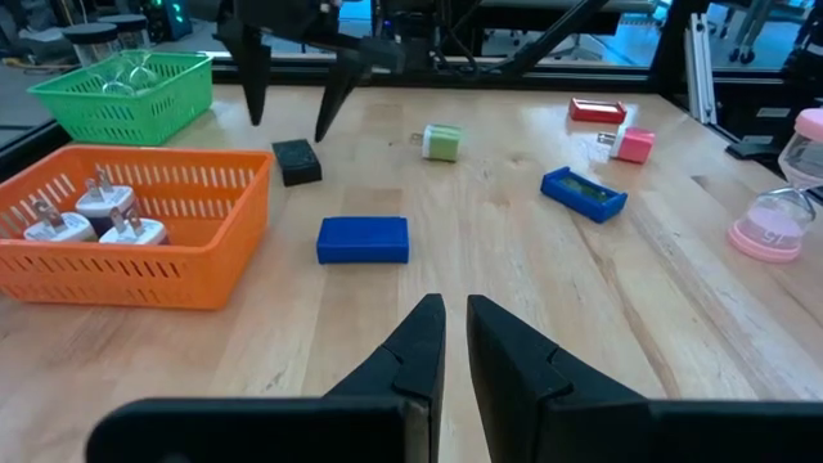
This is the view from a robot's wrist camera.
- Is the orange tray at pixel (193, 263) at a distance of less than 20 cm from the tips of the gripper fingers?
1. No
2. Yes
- 2
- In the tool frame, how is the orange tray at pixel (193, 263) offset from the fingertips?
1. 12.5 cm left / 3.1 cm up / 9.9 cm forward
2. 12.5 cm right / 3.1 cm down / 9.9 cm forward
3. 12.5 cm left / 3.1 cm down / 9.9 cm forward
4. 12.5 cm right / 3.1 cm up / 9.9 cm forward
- 3
